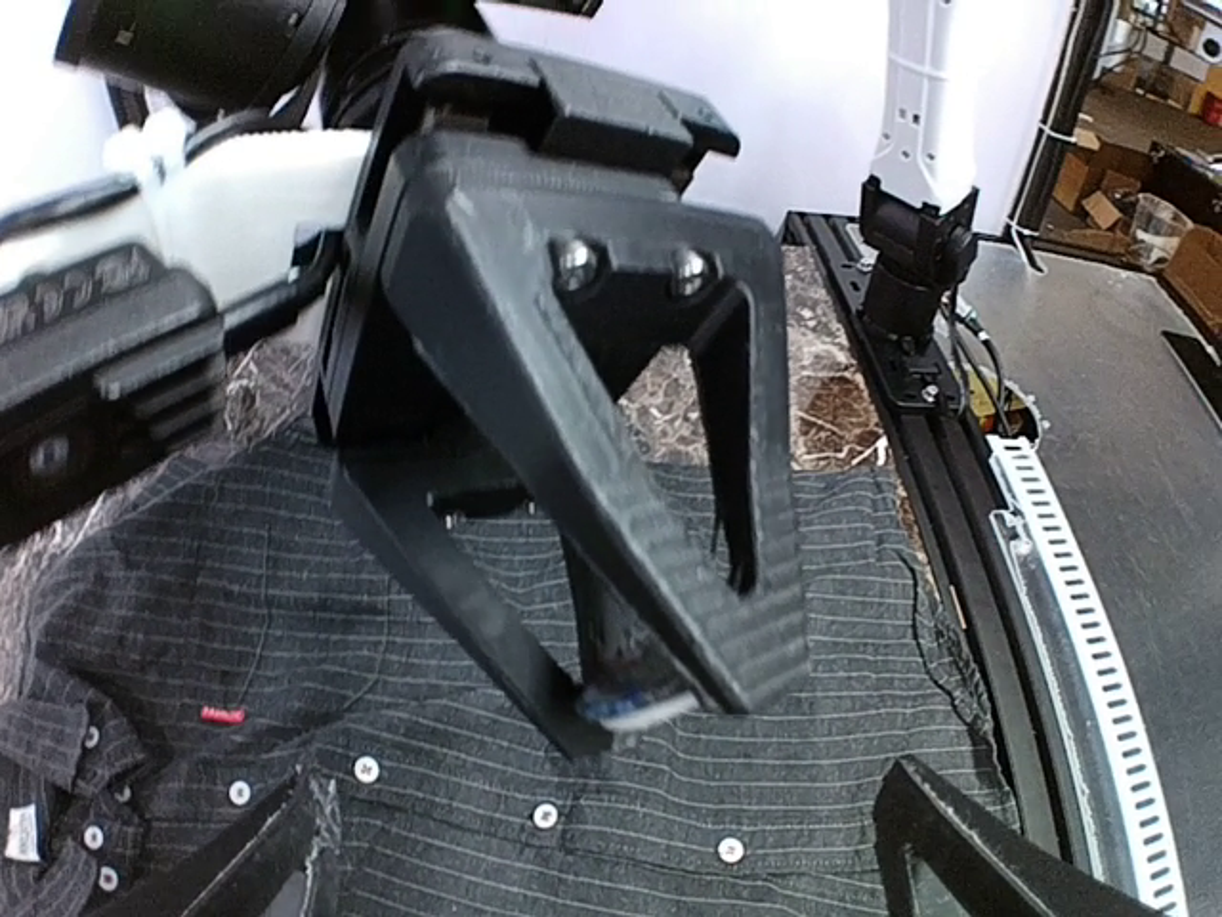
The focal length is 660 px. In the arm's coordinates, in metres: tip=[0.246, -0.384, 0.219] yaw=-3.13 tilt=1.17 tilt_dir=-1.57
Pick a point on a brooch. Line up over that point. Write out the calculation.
Brooch: at (636, 709)
Where the gripper would land: (603, 903)
Offset right in the image ~ 0.004 m
Offset up in the image ~ 0.014 m
Image right, in the arm's axes = (cos(yaw), sin(yaw)) = (cos(-3.13), sin(-3.13)) = (-1.000, -0.012)
Image up, in the arm's axes = (-sin(yaw), cos(yaw)) = (0.012, -1.000)
Move = offset right * image right + offset up * image up = 0.004 * (-1.000, -0.012) + 0.014 * (0.012, -1.000) = (-0.004, -0.014) m
Target = tip + move = (0.246, -0.384) + (-0.004, -0.014) = (0.242, -0.398) m
Length of the move = sqrt((-0.004)**2 + (-0.014)**2) = 0.015 m
Lined up before moving (within 0.02 m)? 0.015 < 0.02, so yes
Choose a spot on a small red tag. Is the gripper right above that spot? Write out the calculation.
Small red tag: at (224, 715)
Where the gripper would land: (603, 903)
Offset right in the image ~ -0.197 m
Offset up in the image ~ 0.076 m
Image right, in the arm's axes = (cos(yaw), sin(yaw)) = (cos(-3.13), sin(-3.13)) = (-1.000, -0.012)
Image up, in the arm's axes = (-sin(yaw), cos(yaw)) = (0.012, -1.000)
Move = offset right * image right + offset up * image up = -0.197 * (-1.000, -0.012) + 0.076 * (0.012, -1.000) = (0.198, -0.074) m
Target = tip + move = (0.246, -0.384) + (0.198, -0.074) = (0.444, -0.458) m
Length of the move = sqrt(0.198**2 + (-0.074)**2) = 0.211 m
Lined up (within 0.02 m)? 0.211 >= 0.02, so no
